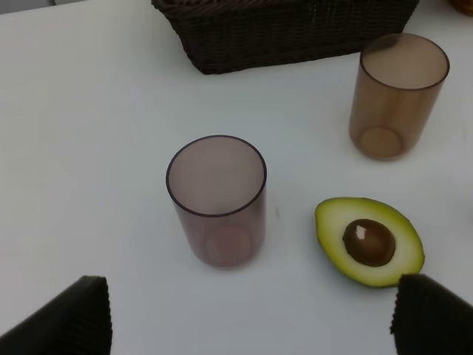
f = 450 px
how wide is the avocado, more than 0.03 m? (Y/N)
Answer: Y.
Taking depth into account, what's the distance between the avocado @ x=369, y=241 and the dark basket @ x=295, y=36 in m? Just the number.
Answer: 0.25
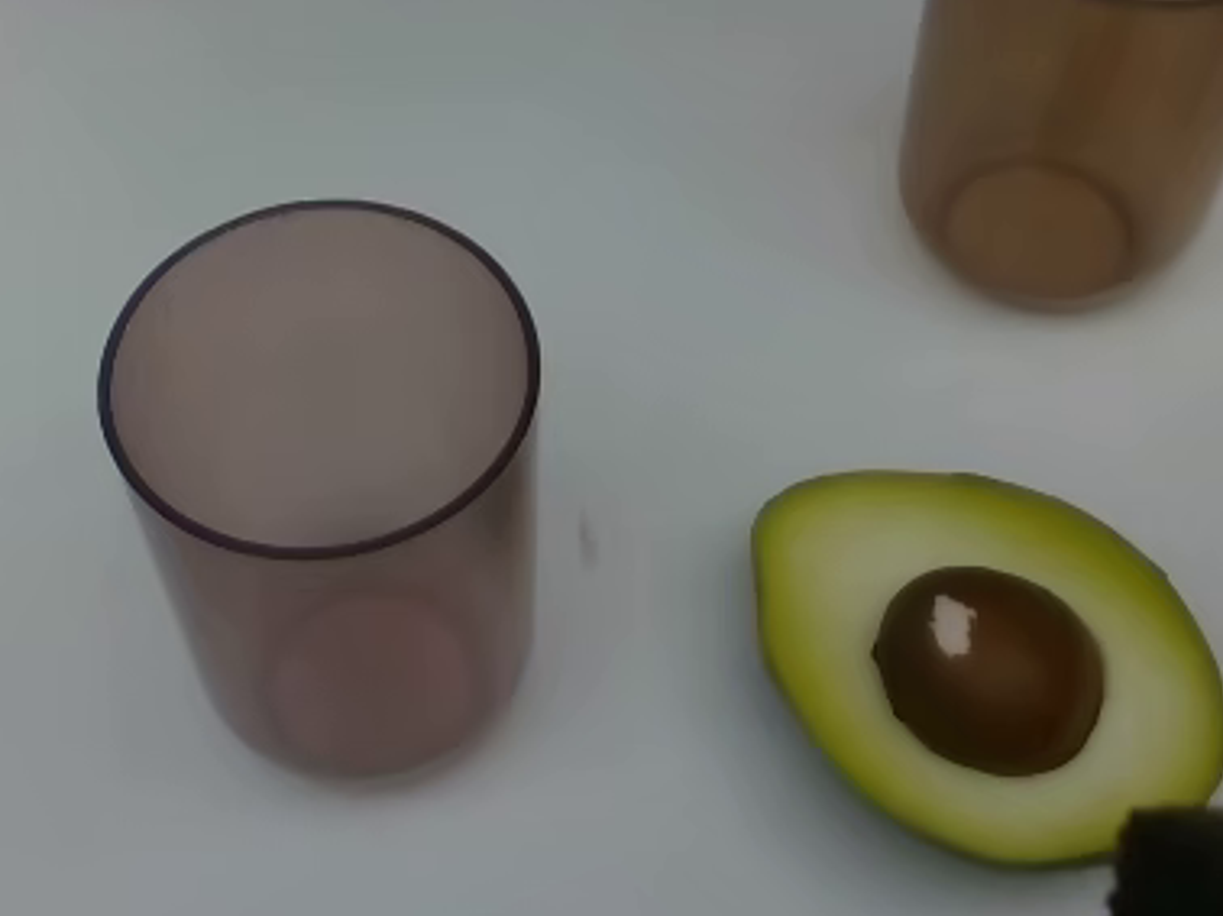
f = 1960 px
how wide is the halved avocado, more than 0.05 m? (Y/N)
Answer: Y.
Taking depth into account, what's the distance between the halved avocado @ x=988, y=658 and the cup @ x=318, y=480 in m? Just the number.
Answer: 0.13
